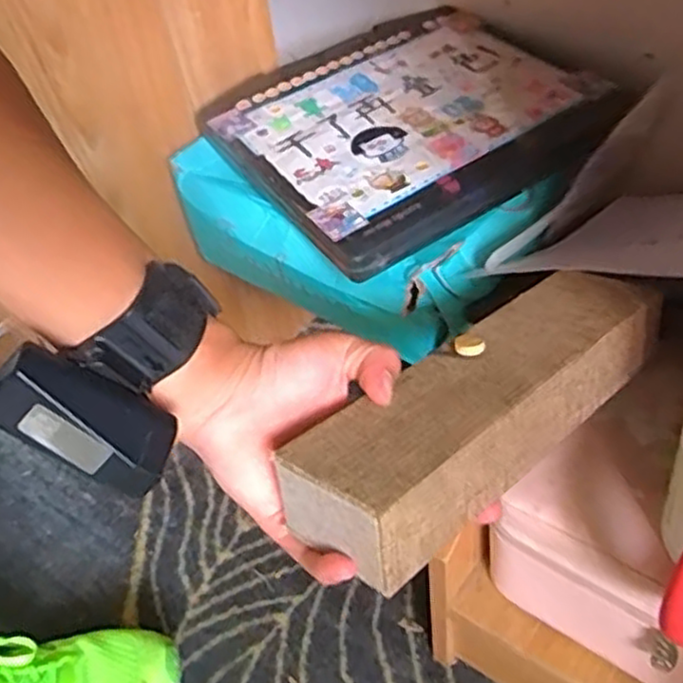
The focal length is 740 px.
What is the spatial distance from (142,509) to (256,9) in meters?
0.496

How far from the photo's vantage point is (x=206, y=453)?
1.116 ft

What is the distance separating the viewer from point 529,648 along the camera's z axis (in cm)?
51.2

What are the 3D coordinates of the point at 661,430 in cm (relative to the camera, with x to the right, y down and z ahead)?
(21.2, 5.9, 48.9)

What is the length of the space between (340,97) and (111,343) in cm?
40.6

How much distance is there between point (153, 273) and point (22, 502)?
58.2 cm

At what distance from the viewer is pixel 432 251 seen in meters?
0.532

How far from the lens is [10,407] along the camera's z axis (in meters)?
0.270

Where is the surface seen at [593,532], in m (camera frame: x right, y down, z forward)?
(0.149, 0.113, 0.437)

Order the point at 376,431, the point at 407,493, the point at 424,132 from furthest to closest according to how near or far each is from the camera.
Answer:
the point at 424,132 > the point at 376,431 > the point at 407,493

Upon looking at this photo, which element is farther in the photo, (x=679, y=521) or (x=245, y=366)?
(x=679, y=521)

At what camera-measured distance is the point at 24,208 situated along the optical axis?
263mm

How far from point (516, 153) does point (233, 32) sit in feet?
0.972

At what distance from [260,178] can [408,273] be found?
15.4cm

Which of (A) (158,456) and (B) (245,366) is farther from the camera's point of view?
(B) (245,366)

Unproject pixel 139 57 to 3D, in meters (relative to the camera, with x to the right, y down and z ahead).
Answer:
(-0.163, -0.229, 0.603)

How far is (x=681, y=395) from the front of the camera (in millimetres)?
506

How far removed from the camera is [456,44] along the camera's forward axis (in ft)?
2.191

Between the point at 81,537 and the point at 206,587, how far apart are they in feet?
0.502

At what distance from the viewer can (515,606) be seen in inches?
21.00

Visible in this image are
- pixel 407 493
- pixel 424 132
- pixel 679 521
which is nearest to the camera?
pixel 407 493

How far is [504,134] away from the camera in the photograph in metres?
0.570

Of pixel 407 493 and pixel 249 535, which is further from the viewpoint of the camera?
pixel 249 535
